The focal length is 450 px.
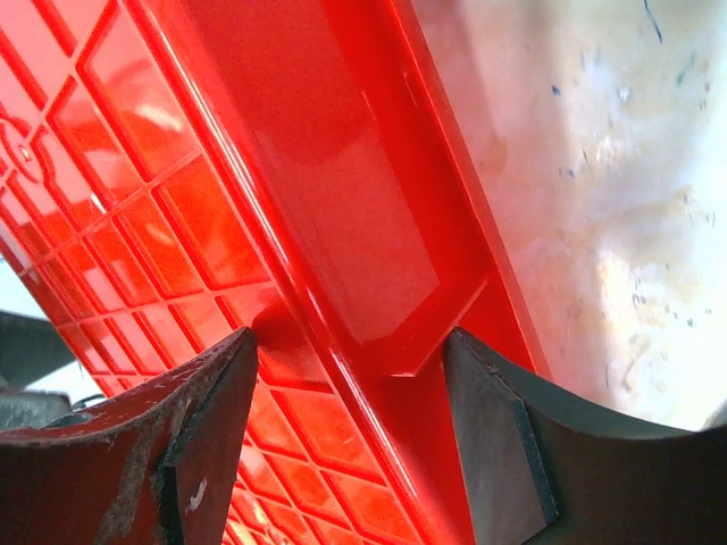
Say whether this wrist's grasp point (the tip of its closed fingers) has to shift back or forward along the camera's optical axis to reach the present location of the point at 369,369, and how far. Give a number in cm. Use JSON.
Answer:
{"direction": "back", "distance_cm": 2.3}

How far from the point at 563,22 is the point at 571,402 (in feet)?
0.516

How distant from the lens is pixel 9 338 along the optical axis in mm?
290

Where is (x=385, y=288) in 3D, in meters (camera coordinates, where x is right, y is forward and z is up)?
(0.007, 0.135, -0.004)

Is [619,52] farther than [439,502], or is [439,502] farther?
[619,52]

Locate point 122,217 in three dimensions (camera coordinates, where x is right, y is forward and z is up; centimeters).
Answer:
(-9.0, 16.5, 2.2)

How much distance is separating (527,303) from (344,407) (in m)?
0.126

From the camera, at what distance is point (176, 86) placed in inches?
4.09

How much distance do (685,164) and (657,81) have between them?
0.032 meters

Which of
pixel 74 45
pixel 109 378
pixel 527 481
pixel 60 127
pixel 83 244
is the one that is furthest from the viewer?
pixel 109 378

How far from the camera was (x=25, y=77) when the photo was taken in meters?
0.150

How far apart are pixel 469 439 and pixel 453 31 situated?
17.8cm

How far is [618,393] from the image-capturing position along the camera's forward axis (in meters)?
0.201

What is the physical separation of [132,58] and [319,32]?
51 millimetres

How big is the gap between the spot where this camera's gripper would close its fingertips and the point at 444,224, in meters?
0.051

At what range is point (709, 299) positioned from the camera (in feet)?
0.553

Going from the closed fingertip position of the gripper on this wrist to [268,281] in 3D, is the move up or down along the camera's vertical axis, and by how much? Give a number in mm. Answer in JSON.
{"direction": "up", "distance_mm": 19}

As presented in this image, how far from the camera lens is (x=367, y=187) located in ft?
0.441

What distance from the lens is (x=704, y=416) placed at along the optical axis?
0.181 meters

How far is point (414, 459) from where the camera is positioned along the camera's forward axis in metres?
0.133

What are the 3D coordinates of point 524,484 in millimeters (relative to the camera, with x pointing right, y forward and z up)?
(29, 79, -37)

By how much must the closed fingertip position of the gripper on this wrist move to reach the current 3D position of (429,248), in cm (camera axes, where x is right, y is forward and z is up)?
(2.6, 0.2, 3.0)

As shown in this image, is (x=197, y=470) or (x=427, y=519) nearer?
(x=197, y=470)

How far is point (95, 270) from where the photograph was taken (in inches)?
8.18

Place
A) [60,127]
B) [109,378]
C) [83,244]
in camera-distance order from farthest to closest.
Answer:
[109,378] > [83,244] > [60,127]

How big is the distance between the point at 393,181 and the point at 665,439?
111 mm

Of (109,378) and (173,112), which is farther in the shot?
(109,378)
